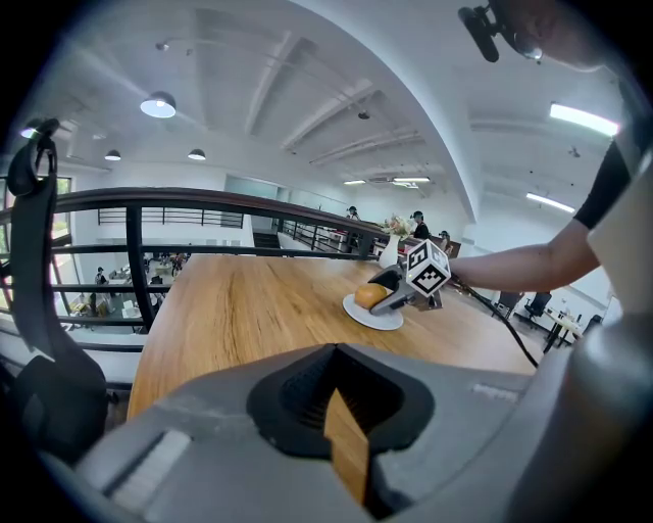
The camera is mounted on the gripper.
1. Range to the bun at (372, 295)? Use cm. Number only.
34.5
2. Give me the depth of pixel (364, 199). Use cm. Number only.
563.0
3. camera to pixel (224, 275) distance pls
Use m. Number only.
0.361
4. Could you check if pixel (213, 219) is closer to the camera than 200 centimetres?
no
